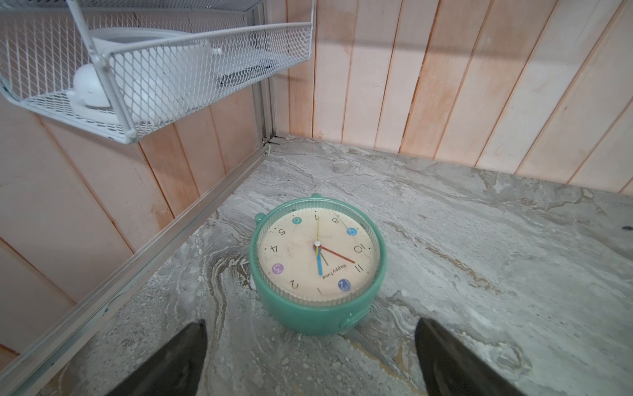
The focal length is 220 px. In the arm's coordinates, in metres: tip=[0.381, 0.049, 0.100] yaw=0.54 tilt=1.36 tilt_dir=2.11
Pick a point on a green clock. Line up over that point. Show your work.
Green clock: pixel (316, 257)
Going straight down, the gripper lands at: (309, 392)
Offset right in the picture ~ 0.006 m
Offset up in the picture ~ 0.076 m
Picture right, in the arm's axes = (cos(yaw), sin(yaw)) = (cos(0.54), sin(0.54)) = (0.858, 0.514)
Picture up, in the arm's axes = (-sin(yaw), cos(yaw)) = (-0.514, 0.858)
Move = offset right * picture right + offset up * picture up = 0.006 * (0.858, 0.514) + 0.076 * (-0.514, 0.858) = (-0.034, 0.068) m
Goal = tip + move = (0.381, 0.049) + (-0.034, 0.068) = (0.347, 0.117) m
Length of the move = sqrt((-0.034)**2 + 0.068**2) = 0.076 m
Lined up before moving (within 0.02 m)? 0.076 >= 0.02, so no
